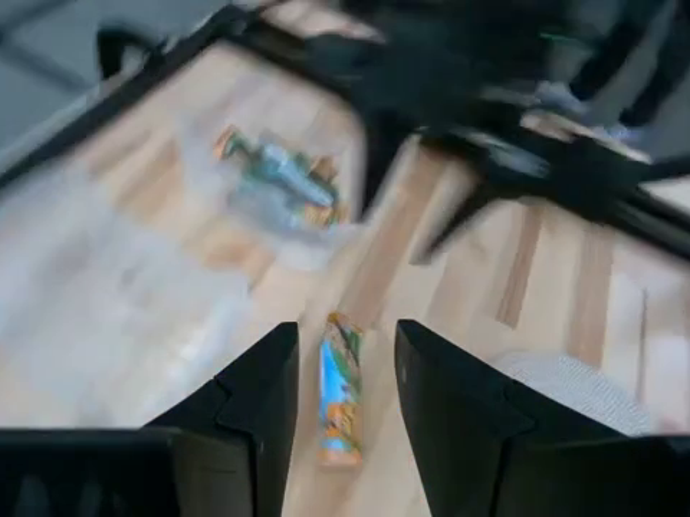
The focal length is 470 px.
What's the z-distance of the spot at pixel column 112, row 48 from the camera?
about 550 mm
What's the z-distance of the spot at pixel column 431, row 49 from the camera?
about 202 mm
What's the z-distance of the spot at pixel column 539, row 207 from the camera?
about 594 mm
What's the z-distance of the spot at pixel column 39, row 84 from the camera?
about 1705 mm
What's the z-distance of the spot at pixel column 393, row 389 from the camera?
about 408 mm
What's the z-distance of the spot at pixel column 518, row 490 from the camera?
about 57 mm
